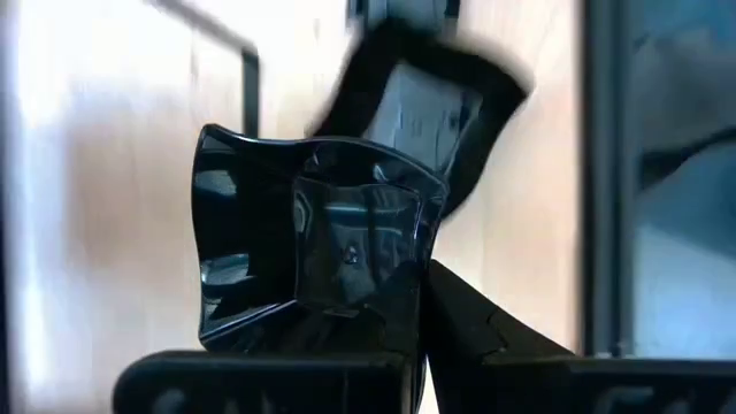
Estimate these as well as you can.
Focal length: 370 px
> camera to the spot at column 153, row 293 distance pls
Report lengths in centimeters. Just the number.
25.1
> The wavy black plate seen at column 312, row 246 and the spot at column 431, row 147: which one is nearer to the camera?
wavy black plate seen at column 312, row 246
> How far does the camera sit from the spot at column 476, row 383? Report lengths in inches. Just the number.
2.1
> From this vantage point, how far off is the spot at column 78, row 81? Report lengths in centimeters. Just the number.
25.7
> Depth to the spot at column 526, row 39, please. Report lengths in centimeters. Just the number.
20.1
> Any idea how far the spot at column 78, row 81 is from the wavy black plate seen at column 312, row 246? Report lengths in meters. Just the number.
0.254
